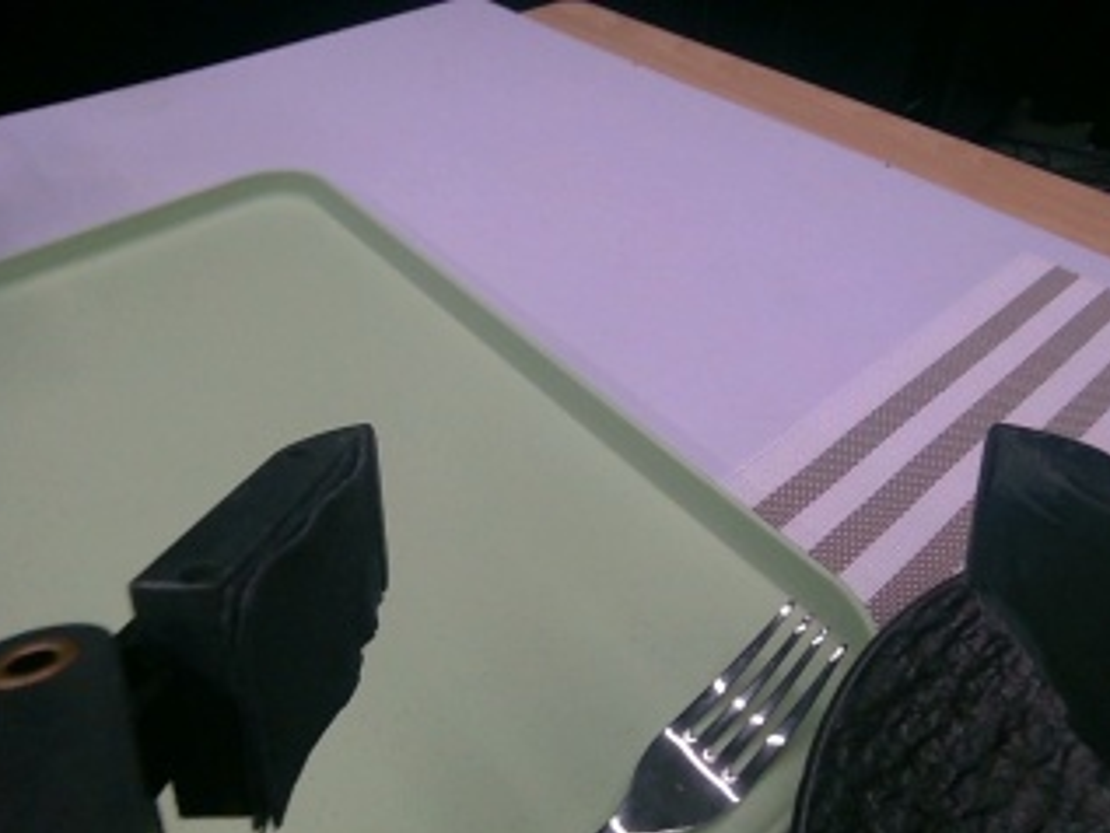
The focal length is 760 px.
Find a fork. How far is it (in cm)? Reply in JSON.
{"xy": [705, 761], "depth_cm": 18.7}
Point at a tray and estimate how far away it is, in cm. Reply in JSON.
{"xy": [99, 372], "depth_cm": 29.4}
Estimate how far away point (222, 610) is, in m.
0.060
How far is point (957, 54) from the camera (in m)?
1.599
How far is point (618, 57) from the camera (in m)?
0.531
